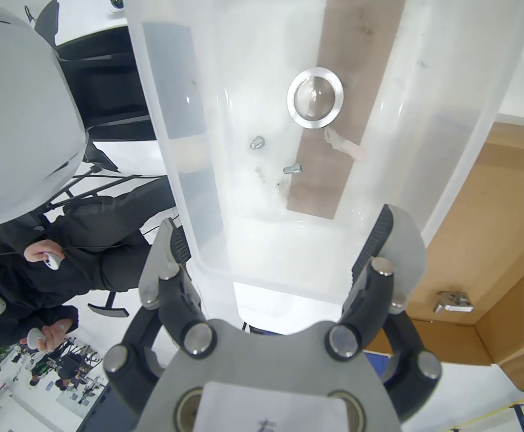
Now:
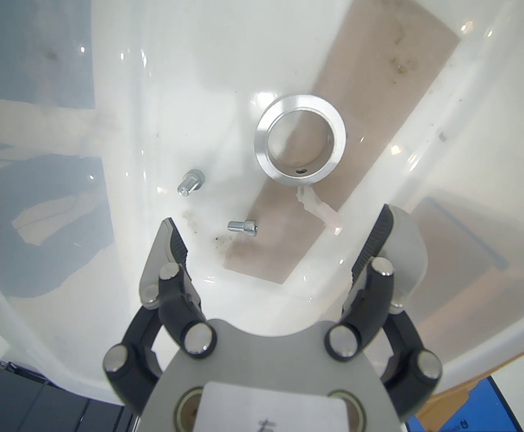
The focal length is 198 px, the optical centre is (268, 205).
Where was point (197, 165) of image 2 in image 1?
[259, 132]
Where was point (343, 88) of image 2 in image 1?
[335, 57]
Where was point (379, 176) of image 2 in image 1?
[384, 107]
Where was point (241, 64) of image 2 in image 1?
[272, 66]
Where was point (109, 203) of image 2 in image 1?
[213, 170]
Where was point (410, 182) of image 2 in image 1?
[413, 105]
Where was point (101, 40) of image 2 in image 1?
[204, 77]
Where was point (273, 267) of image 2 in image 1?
[322, 203]
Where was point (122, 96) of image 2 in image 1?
[216, 103]
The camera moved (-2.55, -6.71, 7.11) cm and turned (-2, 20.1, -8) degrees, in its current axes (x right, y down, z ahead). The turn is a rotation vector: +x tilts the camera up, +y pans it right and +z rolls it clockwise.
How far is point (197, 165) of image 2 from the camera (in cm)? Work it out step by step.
Match in image 1: (259, 132)
Lens distortion: small
Corrected for the turn = (259, 132) rotated by (2, -20.1, 8) degrees = (197, 113)
Disparity in y = 113 - 165 = -52 px
Pixels from centre = 113 - 205 = -92 px
Depth = (focal length * move down - pixels from centre * move ahead) / disparity = (198 * (-6.71) - (-92) * 7.11) / (-52) = (-1328.58 - (-654.12)) / (-52) = -674.46 / (-52) = 13.0 cm
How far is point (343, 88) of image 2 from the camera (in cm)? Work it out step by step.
Match in image 1: (335, 57)
Lens distortion: small
Corrected for the turn = (335, 57) rotated by (2, -20.1, 8) degrees = (283, 63)
Disparity in x = 283 - 343 = -60 px
Pixels from centre = 283 - 268 = 15 px
Depth = (focal length * move right - pixels from centre * move ahead) / disparity = (198 * (-2.55) - 15 * 7.11) / (-60) = (-504.9 - 106.65) / (-60) = -611.55 / (-60) = 10.2 cm
